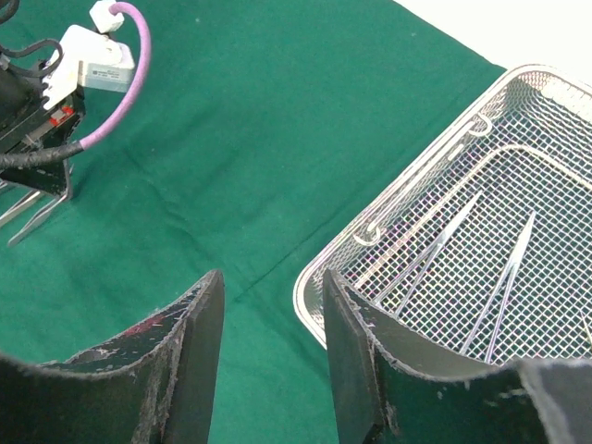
If I'm looking through this camera, how far away is the point at (x=437, y=209)? Maybe 0.331 m.
In this picture, how far from the camera is the point at (x=55, y=190)? About 0.385 m from the camera.
Distance from the point at (x=213, y=181) to the point at (x=437, y=209)? About 0.207 m, straight-line.
Let me know the depth of the point at (x=466, y=154). 0.342 m or so.
farther from camera: the point at (x=514, y=209) or the point at (x=193, y=136)? The point at (x=193, y=136) is further.
Compute the depth of the point at (x=213, y=181) in camera coordinates. Maybe 0.387 m.
Using depth, how far is the point at (x=514, y=209) from the point at (x=466, y=154)? Straight line: 0.060 m.
